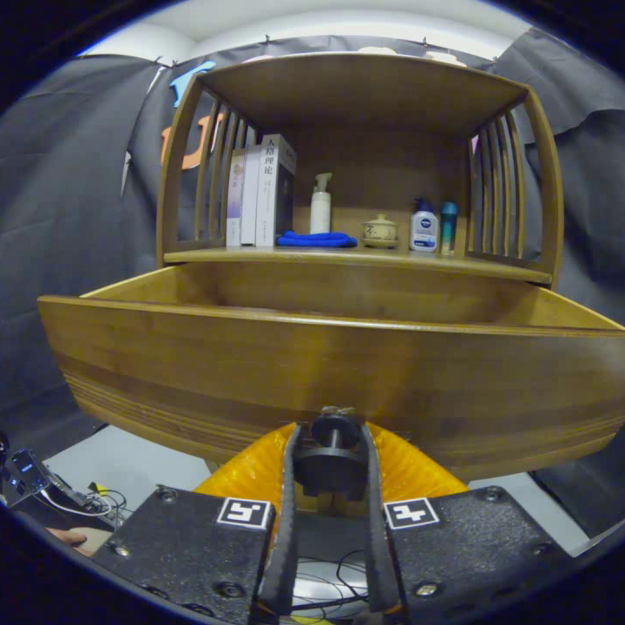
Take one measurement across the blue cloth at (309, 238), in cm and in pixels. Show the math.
Actual span ≈ 14.7 cm
Edge pixels: (280, 238), (356, 240)
Span in the image = √((356 - 280)² + (240 - 238)²) = 76 px
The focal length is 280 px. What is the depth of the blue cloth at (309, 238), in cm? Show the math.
Distance = focal length · actual span / span in the image = 280 · 14.7 / 76 = 54.2 cm
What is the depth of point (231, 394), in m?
0.158
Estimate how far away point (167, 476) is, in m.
0.461
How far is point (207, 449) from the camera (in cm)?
17.3
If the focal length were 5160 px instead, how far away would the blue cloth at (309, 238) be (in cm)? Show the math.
Distance = focal length · actual span / span in the image = 5160 · 14.7 / 76 = 998.1 cm
